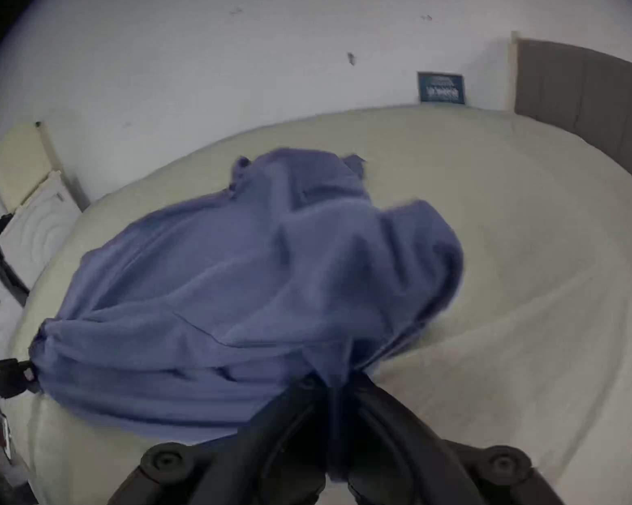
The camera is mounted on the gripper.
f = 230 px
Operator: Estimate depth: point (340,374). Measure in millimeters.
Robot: 92 mm
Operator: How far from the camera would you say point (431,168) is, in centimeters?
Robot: 26.4 cm
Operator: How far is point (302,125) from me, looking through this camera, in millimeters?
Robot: 607 mm
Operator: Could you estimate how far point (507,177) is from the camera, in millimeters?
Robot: 222 mm
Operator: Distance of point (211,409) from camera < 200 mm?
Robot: yes
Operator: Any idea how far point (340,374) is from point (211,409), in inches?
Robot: 3.9 in
